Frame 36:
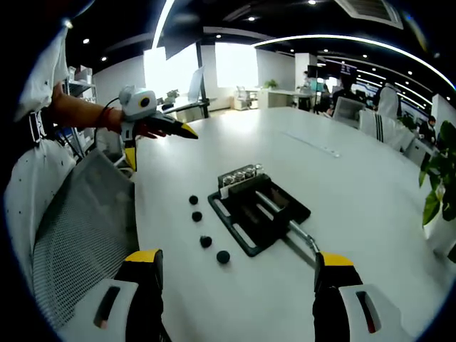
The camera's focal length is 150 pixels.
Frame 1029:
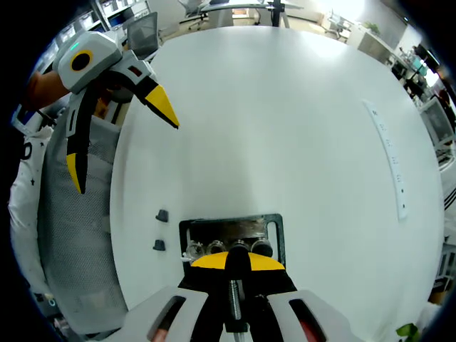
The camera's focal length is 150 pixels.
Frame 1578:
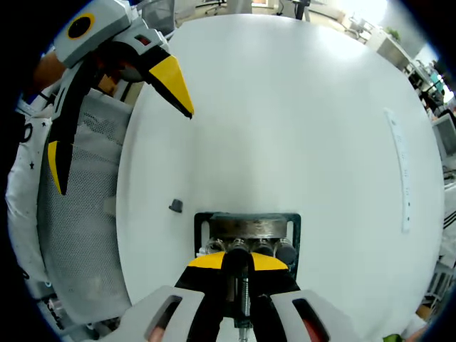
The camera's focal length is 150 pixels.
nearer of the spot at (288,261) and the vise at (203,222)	spot at (288,261)
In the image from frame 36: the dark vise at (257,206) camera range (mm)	266
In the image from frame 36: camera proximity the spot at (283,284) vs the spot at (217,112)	spot at (283,284)
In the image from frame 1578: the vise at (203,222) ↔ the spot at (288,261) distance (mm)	114
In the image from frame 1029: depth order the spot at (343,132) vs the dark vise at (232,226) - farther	spot at (343,132)
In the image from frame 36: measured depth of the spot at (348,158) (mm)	414
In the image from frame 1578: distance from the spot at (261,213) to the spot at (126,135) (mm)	270
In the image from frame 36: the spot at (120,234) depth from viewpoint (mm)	217
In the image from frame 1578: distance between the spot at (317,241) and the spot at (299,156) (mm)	123
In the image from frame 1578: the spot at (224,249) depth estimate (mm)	137
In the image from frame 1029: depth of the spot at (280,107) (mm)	232
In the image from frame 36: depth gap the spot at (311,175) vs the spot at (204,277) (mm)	169
